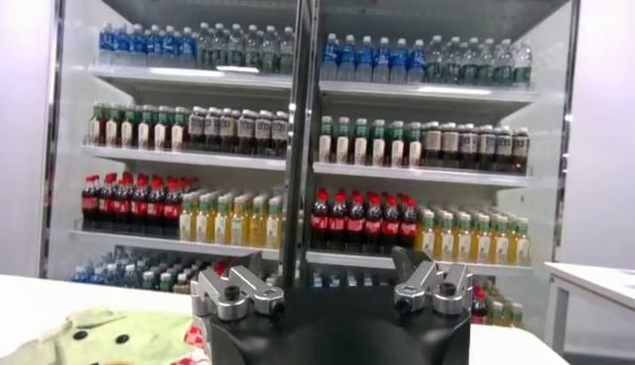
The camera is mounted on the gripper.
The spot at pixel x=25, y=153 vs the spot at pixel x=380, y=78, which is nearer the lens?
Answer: spot at pixel x=380, y=78
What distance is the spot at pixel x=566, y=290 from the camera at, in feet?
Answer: 3.4
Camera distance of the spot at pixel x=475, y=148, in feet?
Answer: 4.3
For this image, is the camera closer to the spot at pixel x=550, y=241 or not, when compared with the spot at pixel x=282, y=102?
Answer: Yes.
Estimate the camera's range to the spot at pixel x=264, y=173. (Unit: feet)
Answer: 5.4
